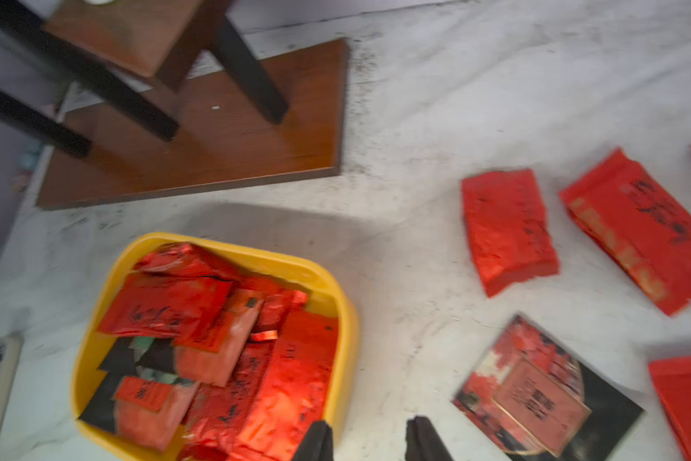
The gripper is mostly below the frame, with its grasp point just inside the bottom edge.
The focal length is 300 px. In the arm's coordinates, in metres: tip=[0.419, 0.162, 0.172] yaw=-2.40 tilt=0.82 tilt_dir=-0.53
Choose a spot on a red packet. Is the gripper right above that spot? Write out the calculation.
Red packet: at (623, 208)
Where the gripper would land: (428, 395)
Error right in the picture ≈ 0.146 m
Error up in the picture ≈ 0.122 m
Picture right, in the arm's axes = (cos(yaw), sin(yaw)) = (cos(-2.40), sin(-2.40)) = (-0.737, -0.675)
Picture up, in the arm's axes = (-sin(yaw), cos(yaw)) = (0.675, -0.737)
Move = error right × picture right + error up × picture up = 0.146 × (-0.737, -0.675) + 0.122 × (0.675, -0.737) = (-0.025, -0.188) m
New position = tip + move = (0.419, 0.162) + (-0.025, -0.188) = (0.394, -0.026) m
Length of the move = √((-0.025)² + (-0.188)²) = 0.190 m
Lined up (within 0.02 m)? 0.190 ≥ 0.02, so no
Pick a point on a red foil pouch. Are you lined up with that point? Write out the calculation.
Red foil pouch: at (180, 259)
Where the gripper would land: (428, 395)
Error right in the picture ≈ -0.190 m
Error up in the picture ≈ 0.097 m
Picture right, in the arm's axes = (cos(yaw), sin(yaw)) = (cos(-2.40), sin(-2.40)) = (-0.737, -0.675)
Picture up, in the arm's axes = (-sin(yaw), cos(yaw)) = (0.675, -0.737)
Move = error right × picture right + error up × picture up = -0.190 × (-0.737, -0.675) + 0.097 × (0.675, -0.737) = (0.206, 0.057) m
New position = tip + move = (0.419, 0.162) + (0.206, 0.057) = (0.625, 0.219) m
Length of the move = √(0.206² + 0.057²) = 0.214 m
Lined up (within 0.02 m)? 0.214 ≥ 0.02, so no
